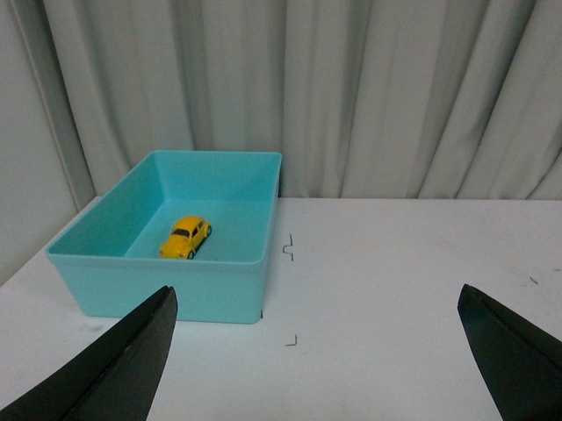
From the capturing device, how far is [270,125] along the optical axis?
56.2cm

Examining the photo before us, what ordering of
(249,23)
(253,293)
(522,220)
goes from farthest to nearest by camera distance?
(522,220) > (249,23) > (253,293)

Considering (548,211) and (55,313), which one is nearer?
(55,313)

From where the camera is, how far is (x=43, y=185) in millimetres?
558

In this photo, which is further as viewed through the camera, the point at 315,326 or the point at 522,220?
the point at 522,220

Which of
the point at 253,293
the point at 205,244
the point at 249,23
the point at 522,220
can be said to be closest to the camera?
the point at 253,293

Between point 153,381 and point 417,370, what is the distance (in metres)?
0.35

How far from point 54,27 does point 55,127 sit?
0.14 meters

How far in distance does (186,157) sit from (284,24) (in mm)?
261

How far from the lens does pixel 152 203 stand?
0.61 metres

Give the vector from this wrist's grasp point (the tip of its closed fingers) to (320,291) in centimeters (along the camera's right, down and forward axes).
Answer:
(4.4, 7.9, 36.3)

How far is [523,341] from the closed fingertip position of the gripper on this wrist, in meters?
0.05

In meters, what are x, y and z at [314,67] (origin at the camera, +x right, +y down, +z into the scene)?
(0.048, -0.212, 0.497)

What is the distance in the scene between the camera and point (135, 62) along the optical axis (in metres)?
0.51

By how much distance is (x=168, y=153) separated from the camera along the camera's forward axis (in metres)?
0.59

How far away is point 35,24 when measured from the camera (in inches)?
19.38

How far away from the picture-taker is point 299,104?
524 mm

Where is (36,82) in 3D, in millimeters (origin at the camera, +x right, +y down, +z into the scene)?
(-359, -196, 509)

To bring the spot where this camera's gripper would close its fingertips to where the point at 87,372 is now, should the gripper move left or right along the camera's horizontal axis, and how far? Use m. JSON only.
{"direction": "left", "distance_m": 0.046}

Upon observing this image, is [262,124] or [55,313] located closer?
[55,313]

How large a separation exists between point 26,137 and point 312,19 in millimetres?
449

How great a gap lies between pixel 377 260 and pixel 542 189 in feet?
1.13

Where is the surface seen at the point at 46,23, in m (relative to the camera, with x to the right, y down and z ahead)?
(-0.344, -0.283, 0.510)

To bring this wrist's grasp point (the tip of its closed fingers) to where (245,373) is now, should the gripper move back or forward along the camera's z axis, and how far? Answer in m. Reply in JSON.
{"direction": "forward", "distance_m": 0.261}

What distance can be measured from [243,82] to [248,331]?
1.157 ft

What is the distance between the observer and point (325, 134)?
0.56m

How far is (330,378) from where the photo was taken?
359 mm
